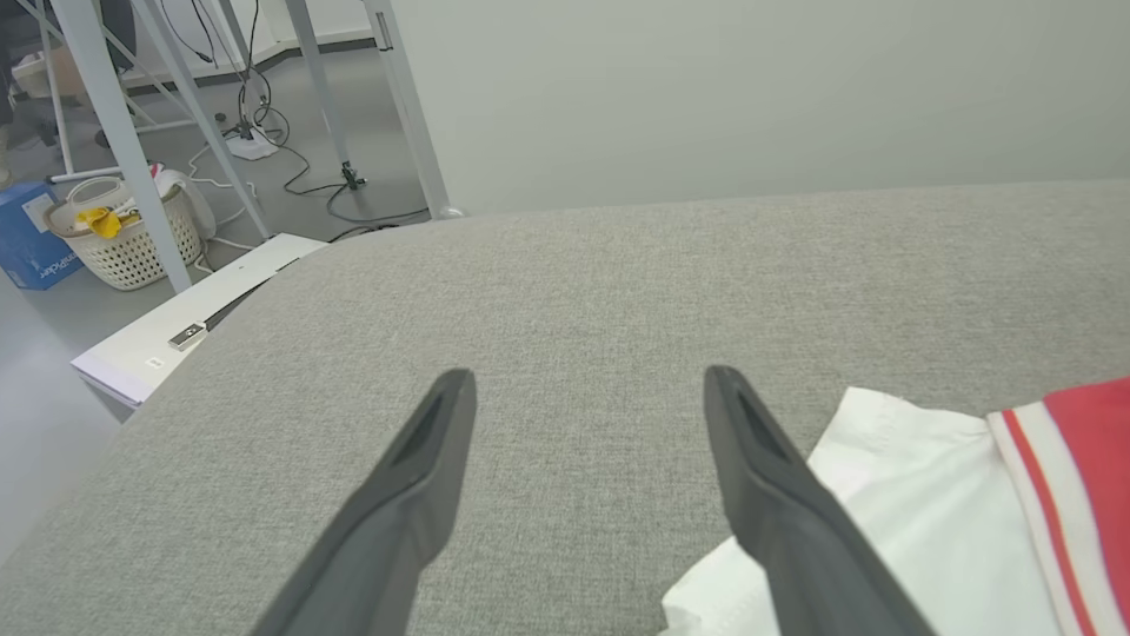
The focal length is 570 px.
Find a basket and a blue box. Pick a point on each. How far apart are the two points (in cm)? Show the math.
Basket: pixel (121, 258), depth ≈ 102.1 cm
Blue box: pixel (6, 217), depth ≈ 106.0 cm
Difference across the image ≈ 28.6 cm
Depth difference = 106.0 - 102.1 = 3.9 cm
Total distance = √(difference across the image² + depth difference²) = √(28.6² + 3.9²) = 28.9 cm
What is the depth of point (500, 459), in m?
0.208
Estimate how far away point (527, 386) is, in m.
0.235
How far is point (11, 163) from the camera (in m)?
1.817
